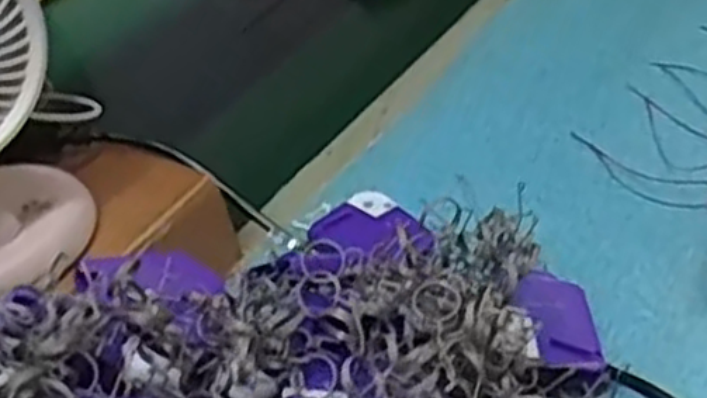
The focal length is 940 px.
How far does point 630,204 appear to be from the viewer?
50.0 centimetres

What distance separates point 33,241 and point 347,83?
1.668ft

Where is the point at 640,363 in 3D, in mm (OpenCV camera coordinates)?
(132, 75, 427)

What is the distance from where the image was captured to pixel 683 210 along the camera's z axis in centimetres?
48.2

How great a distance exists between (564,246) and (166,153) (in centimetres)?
22.2

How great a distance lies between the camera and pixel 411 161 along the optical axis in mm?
567

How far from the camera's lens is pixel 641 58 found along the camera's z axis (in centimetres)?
60.8

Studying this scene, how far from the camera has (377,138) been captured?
58.7cm

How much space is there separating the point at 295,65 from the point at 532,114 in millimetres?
375

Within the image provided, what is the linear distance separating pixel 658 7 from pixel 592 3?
0.049m

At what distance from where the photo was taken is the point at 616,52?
2.028 feet

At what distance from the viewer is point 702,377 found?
0.416m

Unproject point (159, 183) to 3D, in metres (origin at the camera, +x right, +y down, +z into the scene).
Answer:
(-0.098, -0.009, 0.494)

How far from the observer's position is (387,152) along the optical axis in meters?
0.575

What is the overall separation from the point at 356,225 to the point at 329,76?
1.366 ft

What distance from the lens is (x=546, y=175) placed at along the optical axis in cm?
53.6

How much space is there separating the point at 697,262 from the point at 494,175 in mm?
129

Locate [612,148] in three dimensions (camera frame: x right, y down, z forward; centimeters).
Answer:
(15.2, -3.0, 54.1)
